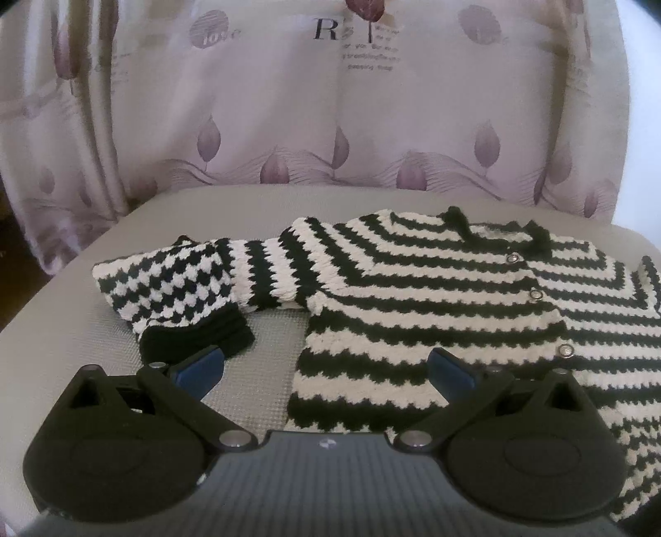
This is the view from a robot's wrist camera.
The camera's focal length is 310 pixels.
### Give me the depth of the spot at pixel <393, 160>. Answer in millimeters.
511 mm

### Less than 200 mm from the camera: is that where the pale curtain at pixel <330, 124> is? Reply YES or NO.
NO

